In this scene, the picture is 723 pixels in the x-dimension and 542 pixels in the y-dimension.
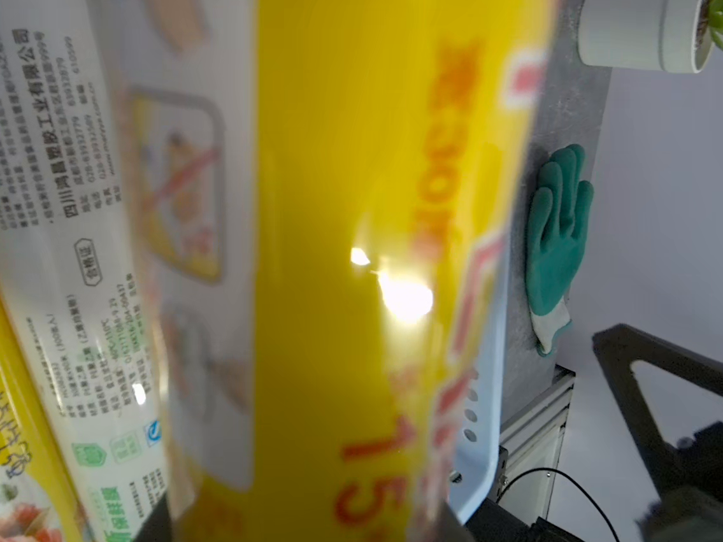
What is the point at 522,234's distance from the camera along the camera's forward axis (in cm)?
45.0

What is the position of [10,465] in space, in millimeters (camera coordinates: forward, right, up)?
(117, -106, -55)

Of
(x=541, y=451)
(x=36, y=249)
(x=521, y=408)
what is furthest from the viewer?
(x=541, y=451)

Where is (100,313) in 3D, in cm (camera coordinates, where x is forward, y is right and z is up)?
(11.8, -7.8, -1.2)

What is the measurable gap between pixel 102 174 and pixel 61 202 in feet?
0.044

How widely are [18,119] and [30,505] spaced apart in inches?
4.41

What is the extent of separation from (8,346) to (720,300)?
0.674m

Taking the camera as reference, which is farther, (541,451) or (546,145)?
(541,451)

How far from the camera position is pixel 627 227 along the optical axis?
0.592m

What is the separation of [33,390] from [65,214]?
2.18 inches

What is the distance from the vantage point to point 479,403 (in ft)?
0.886

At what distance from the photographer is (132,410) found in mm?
134

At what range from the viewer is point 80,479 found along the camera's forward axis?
0.444 ft

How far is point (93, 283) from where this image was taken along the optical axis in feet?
0.375

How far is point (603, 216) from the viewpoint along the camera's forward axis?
0.604m

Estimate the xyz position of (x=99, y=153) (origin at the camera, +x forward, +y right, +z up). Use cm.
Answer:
(10.8, -7.4, 3.1)

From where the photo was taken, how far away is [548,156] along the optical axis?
453 millimetres

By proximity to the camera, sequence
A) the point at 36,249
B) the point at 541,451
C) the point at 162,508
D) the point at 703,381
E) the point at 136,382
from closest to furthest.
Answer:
the point at 162,508 → the point at 36,249 → the point at 136,382 → the point at 703,381 → the point at 541,451

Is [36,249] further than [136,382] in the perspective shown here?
No

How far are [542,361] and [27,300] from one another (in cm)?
57.3

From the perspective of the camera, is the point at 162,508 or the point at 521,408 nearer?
the point at 162,508

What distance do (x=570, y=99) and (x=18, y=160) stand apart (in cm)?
48.5

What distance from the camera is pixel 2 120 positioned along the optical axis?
0.295 feet
